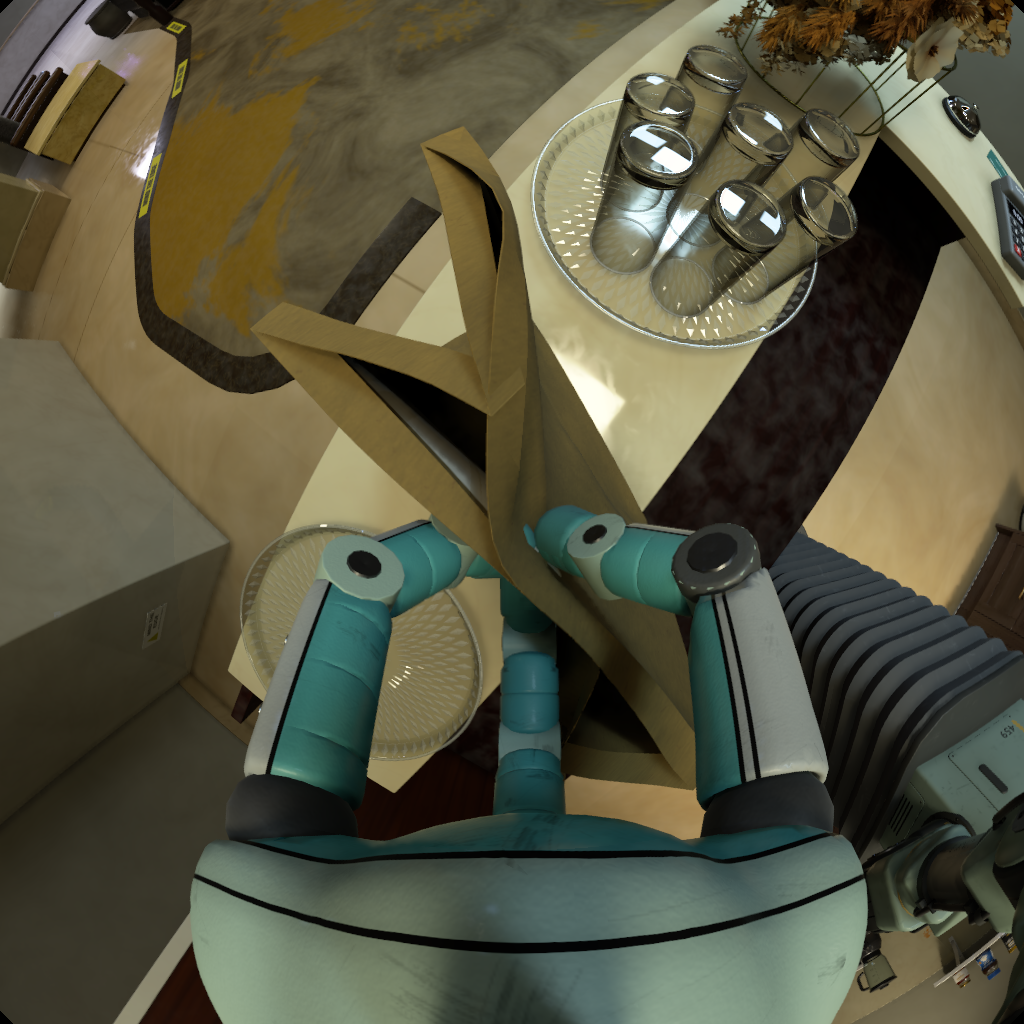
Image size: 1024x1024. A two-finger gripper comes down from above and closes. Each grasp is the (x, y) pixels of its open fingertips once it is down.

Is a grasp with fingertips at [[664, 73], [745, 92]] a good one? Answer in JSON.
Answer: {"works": true}

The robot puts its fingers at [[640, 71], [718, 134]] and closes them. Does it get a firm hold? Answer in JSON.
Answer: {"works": false, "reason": "misses"}

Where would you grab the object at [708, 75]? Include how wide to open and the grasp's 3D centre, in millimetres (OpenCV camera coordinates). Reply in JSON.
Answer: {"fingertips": [[666, 68], [746, 105]], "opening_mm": 72, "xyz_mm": [159, -346, 200]}

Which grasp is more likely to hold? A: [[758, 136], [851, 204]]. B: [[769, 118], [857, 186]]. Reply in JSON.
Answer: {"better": "B", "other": "slips"}

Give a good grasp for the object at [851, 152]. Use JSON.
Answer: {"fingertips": [[780, 120], [848, 184]]}

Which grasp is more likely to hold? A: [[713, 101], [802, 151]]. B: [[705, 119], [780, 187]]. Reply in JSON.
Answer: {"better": "B", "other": "slips"}

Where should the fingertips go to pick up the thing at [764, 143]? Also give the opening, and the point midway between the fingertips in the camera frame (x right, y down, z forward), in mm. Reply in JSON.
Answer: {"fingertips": [[704, 122], [786, 179]], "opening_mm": 72, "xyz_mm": [168, -260, 199]}

